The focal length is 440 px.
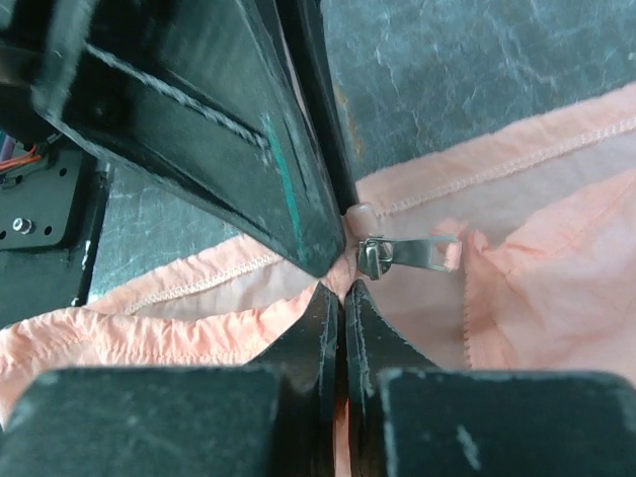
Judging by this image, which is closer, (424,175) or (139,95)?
(139,95)

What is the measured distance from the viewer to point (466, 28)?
0.730 feet

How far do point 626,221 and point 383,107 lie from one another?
0.127 metres

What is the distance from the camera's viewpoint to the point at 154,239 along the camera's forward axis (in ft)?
0.846

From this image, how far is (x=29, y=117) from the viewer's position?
28.2 cm

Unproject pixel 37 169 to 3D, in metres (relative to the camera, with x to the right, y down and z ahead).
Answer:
(-0.184, -0.046, 0.301)

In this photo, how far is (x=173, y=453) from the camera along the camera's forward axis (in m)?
0.031

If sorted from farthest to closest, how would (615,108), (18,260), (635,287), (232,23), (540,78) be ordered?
(18,260)
(540,78)
(615,108)
(635,287)
(232,23)

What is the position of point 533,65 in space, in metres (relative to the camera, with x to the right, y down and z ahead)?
(0.103, -0.083, 0.202)

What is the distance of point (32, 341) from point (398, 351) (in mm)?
215

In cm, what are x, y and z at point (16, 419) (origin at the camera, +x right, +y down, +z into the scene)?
(-2.2, 1.4, 3.4)

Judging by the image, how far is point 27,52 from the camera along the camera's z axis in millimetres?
112

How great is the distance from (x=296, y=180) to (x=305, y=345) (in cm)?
4.4

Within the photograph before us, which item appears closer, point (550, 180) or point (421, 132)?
point (550, 180)

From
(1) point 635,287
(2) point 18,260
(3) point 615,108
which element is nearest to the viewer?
(1) point 635,287

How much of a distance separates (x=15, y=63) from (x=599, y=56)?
0.222 meters

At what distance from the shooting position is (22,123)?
0.282 meters

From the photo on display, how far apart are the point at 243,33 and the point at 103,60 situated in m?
0.036

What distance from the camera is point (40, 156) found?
298 mm

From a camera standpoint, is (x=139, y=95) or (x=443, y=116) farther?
(x=443, y=116)

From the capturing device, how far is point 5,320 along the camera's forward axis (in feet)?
0.904

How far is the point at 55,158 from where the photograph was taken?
299 mm

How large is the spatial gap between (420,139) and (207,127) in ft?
0.413
